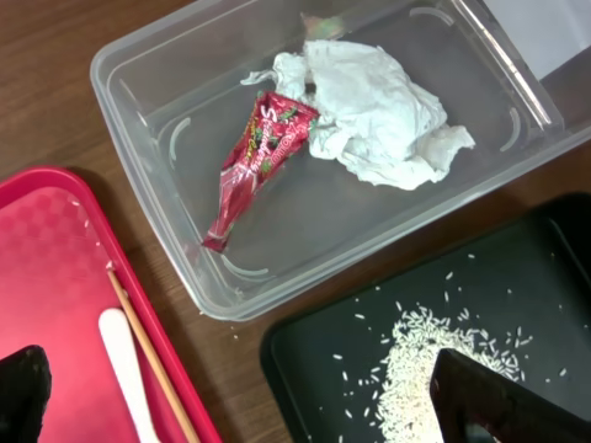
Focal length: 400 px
After turning the image a quarter turn clockwise, would the red snack wrapper sit above or below the white tissue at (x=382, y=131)?
Answer: above
Wiping the photo from its left edge toward its right edge, which gets reached sooner, the white tissue or the red snack wrapper?
Answer: the red snack wrapper
Turning the camera which way, left or right, would fail to move the black tray at (x=554, y=262) toward the centre of the frame?
Answer: left
